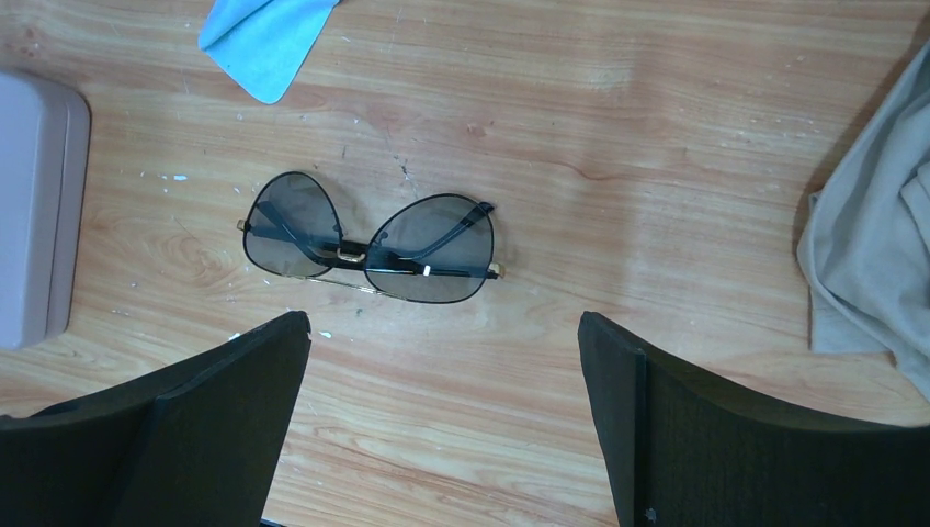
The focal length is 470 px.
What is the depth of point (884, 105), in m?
0.188
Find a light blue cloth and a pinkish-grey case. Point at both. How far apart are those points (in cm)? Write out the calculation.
Light blue cloth: pixel (260, 33), depth ≈ 24.3 cm
Pinkish-grey case: pixel (43, 109), depth ≈ 25.3 cm
Offset in the image plane ≈ 12.7 cm
Depth offset = 25.3 - 24.3 = 1.0 cm
Distance = √(offset in the image plane² + depth offset²) = √(12.7² + 1.0²) = 12.7 cm
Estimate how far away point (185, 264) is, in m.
0.283
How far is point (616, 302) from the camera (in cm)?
23.3
